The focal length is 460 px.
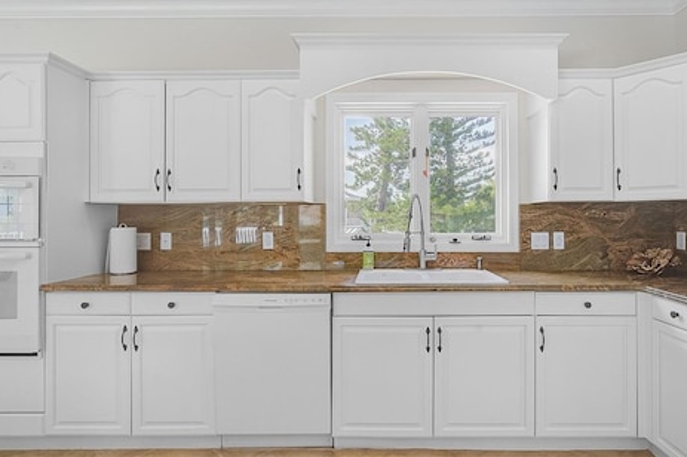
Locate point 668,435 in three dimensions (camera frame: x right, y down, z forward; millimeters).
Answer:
(1587, 1010, 2145)

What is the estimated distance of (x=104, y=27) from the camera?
129 inches

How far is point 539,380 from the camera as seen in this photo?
2366 mm

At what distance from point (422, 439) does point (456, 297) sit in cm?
79

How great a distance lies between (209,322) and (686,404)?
2358 mm

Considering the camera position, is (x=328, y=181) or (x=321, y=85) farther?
(x=328, y=181)

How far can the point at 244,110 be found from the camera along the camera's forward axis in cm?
283

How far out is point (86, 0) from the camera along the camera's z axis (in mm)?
3224

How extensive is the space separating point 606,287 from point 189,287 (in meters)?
2.18

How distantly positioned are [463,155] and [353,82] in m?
0.97

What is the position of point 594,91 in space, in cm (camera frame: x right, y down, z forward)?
(149, -82, 259)

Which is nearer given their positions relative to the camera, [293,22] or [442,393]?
[442,393]

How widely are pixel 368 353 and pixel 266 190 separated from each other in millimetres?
1149

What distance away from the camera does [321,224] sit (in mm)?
3153

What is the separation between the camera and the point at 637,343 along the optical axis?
90.5 inches

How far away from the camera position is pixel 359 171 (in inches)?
125

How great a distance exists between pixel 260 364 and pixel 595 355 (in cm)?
177

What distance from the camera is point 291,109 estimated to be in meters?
2.80

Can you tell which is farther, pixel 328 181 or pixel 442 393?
pixel 328 181

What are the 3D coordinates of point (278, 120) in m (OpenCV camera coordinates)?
(-0.39, -0.66, 2.81)

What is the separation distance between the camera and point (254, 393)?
2503 mm
